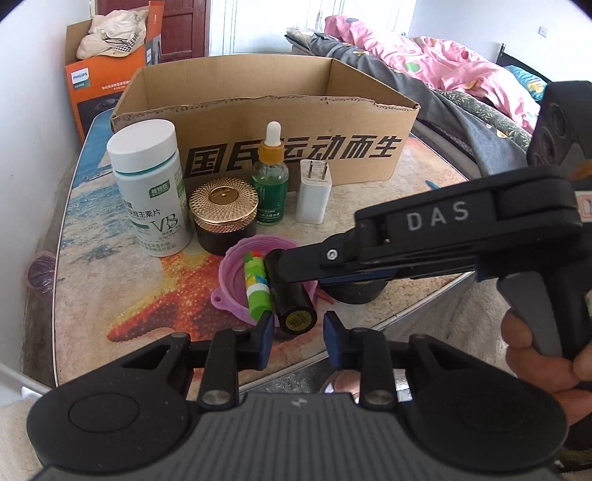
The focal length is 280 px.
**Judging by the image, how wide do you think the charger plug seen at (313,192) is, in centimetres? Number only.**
2.8

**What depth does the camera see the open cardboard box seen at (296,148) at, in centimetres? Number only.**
25.8

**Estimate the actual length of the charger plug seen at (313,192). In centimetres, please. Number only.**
6.3

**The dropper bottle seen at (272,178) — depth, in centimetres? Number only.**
22.9

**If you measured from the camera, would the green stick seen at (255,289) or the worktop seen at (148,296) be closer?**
green stick

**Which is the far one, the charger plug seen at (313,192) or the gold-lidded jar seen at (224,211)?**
charger plug

